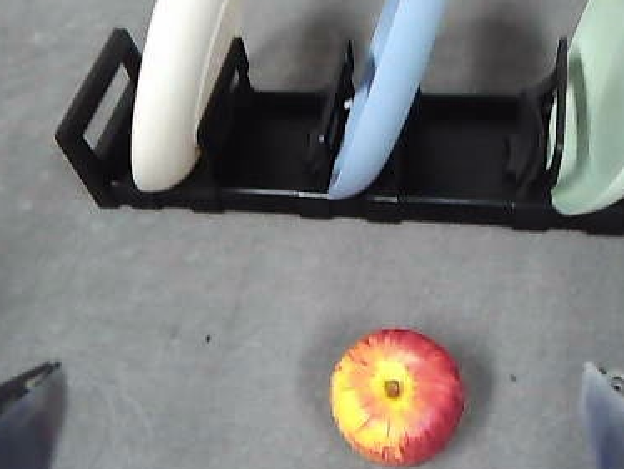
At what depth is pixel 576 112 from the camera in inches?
20.40

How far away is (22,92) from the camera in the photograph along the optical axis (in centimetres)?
68.5

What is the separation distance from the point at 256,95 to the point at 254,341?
0.21 m

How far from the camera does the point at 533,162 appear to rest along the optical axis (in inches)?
20.10

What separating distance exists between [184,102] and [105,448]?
8.47 inches

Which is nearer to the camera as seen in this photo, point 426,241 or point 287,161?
point 426,241

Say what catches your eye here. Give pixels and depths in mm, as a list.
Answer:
- black plate rack [297,174]: 564 mm
- yellow plate [191,40]: 439 mm
- red-and-yellow apple [396,396]: 388 mm
- blue plate [394,40]: 395 mm

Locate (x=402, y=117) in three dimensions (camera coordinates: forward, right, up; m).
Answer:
(0.431, 0.052, 0.067)

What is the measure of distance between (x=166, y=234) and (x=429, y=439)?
0.870 feet

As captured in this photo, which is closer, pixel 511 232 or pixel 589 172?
pixel 589 172

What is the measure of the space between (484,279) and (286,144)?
0.19m

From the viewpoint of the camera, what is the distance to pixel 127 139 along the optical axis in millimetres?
574

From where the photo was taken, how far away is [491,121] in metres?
0.56

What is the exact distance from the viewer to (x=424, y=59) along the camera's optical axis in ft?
1.36

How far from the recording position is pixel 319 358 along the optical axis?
47.6 cm

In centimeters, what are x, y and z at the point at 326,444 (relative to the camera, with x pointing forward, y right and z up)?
(44.1, 0.8, -12.4)

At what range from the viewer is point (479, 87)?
59.5 cm

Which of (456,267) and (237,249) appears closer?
(456,267)
